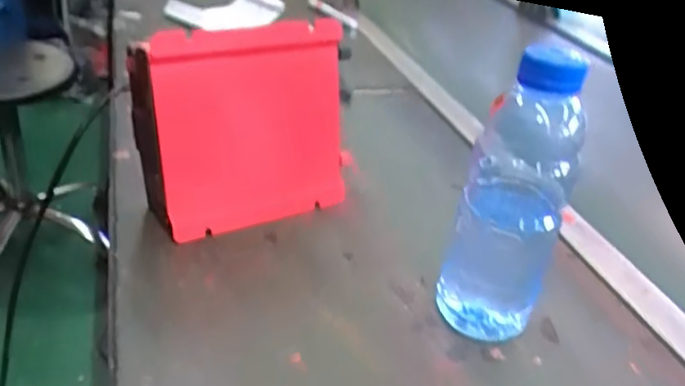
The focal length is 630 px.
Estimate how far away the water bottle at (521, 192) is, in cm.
43.2
